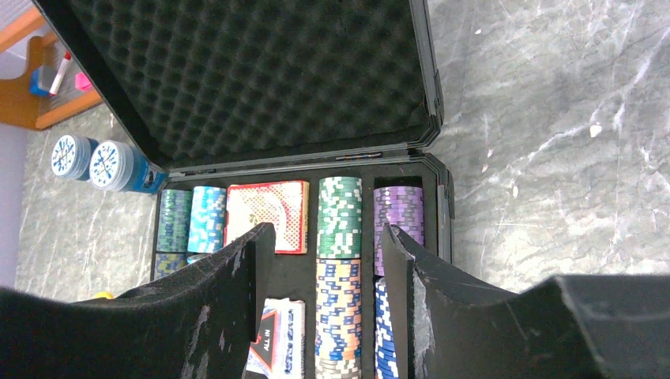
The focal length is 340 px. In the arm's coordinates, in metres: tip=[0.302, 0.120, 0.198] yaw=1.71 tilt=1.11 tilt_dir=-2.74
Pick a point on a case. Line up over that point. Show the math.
Case: pixel (259, 91)
Where the gripper would land: (430, 240)
Gap right in the image ≈ -0.128 m
Gap up in the image ≈ 0.135 m
Image right, in the arm's axes = (cos(yaw), sin(yaw)) = (cos(1.71), sin(1.71)) = (-0.139, 0.990)
Image up, in the arm's axes = (-sin(yaw), cos(yaw)) = (-0.990, -0.139)
Move = gap right · image right + gap up · image up = -0.128 · (-0.139, 0.990) + 0.135 · (-0.990, -0.139) = (-0.116, -0.145) m
Goal = tip + move = (0.302, 0.120) + (-0.116, -0.145) = (0.186, -0.025) m
Length of the move = √((-0.116)² + (-0.145)²) = 0.186 m
Lined up before moving (within 0.02 m)? 0.186 ≥ 0.02, so no
